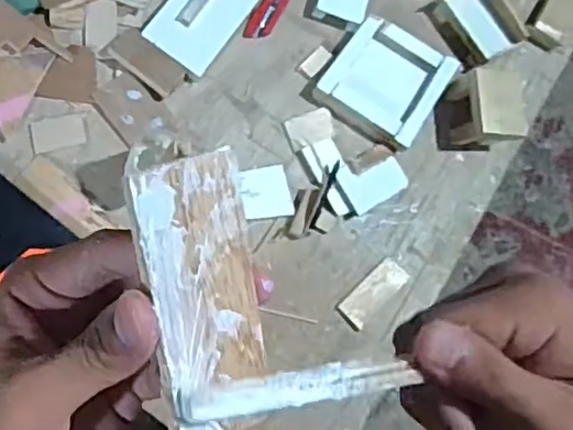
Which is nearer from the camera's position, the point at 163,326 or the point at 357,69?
the point at 163,326

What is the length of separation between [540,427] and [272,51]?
0.69 meters

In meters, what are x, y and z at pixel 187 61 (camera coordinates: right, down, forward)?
(-0.129, -0.199, 0.833)

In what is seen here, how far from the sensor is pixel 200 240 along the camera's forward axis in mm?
210

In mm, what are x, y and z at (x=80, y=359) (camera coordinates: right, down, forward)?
(-67, 46, 211)

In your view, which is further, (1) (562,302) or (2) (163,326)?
(1) (562,302)

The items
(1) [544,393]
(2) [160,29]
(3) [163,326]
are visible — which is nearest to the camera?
(3) [163,326]

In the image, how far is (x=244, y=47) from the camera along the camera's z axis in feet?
2.85

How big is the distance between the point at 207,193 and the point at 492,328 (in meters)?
0.13

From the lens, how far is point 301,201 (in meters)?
0.84

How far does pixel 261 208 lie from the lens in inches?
32.59

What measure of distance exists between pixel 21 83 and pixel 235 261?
67.2 centimetres

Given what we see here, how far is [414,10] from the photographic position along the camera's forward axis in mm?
935

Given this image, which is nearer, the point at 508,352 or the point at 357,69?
the point at 508,352

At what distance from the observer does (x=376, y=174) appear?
863mm

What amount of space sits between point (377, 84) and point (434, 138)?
10.3cm

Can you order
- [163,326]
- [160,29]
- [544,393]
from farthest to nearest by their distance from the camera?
1. [160,29]
2. [544,393]
3. [163,326]

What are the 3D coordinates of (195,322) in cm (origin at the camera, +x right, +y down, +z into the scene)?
(-3.0, 3.4, 21.3)

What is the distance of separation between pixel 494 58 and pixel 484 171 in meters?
0.15

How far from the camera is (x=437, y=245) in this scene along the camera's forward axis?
0.88 meters

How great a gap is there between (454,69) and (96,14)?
469 mm

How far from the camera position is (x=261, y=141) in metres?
0.85

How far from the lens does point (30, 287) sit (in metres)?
0.24
